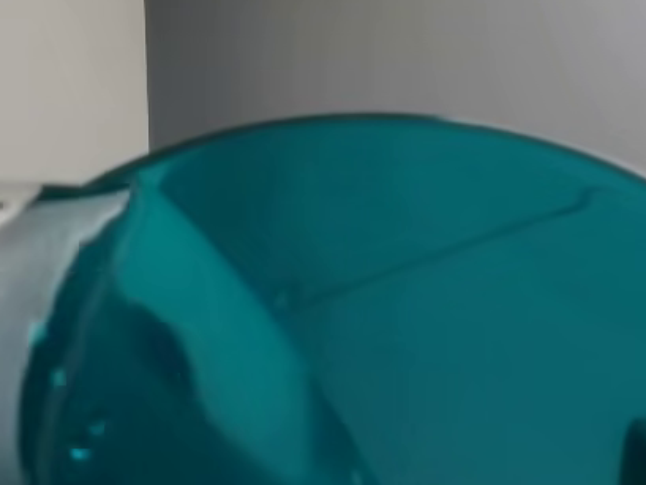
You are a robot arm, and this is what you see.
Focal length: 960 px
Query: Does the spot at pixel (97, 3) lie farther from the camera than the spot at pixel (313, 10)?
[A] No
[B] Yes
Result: [A]
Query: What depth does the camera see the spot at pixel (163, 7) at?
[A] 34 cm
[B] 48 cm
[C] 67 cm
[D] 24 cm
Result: [C]
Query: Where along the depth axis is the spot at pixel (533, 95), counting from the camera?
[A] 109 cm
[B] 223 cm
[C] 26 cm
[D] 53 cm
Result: [D]
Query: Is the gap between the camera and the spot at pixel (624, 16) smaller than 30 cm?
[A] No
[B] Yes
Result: [A]
